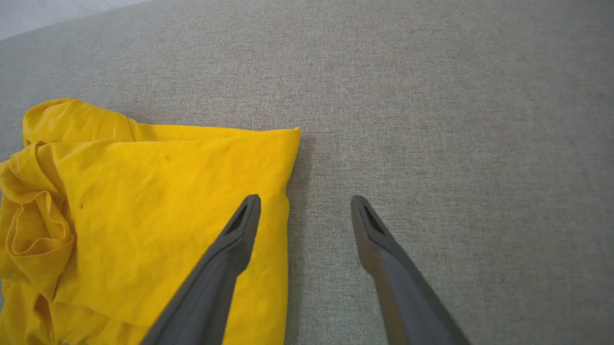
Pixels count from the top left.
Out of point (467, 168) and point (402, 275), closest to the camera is point (402, 275).
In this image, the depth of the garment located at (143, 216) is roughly 14.5 cm.
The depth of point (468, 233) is 14.6 cm.
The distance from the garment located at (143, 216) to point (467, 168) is 21.3 cm.
